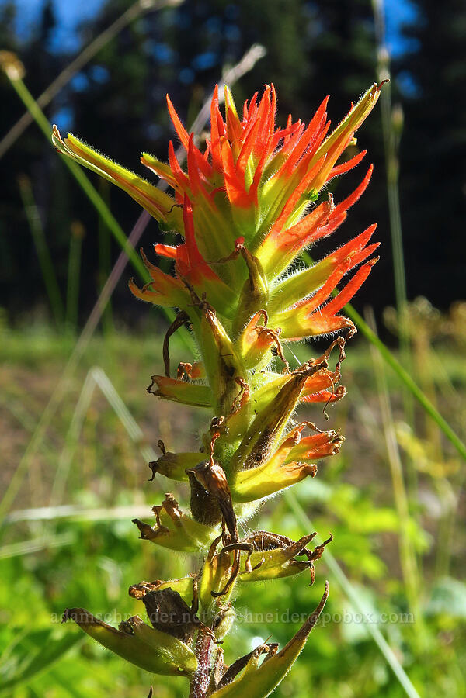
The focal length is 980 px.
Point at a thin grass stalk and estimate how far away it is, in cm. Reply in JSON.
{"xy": [396, 484], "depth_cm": 27.7}
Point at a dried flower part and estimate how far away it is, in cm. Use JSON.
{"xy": [137, 644], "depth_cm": 14.4}
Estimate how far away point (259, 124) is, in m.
0.151
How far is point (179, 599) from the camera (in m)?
0.144
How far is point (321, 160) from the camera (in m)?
0.150
